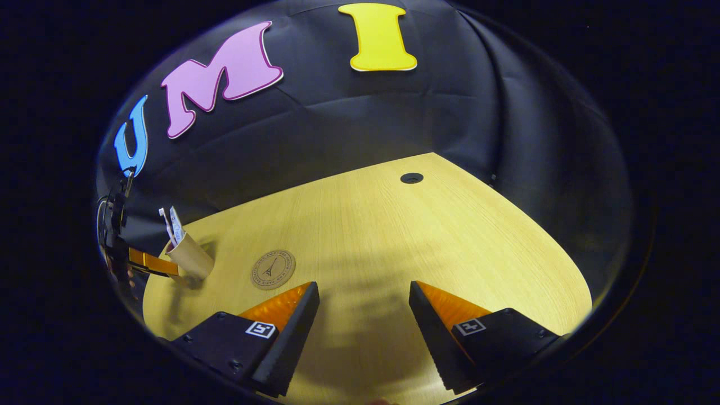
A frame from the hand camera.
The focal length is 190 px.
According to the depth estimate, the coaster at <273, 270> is 0.26 metres from the camera.
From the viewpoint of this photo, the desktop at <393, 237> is 0.27 metres away.
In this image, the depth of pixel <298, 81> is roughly 0.29 metres.
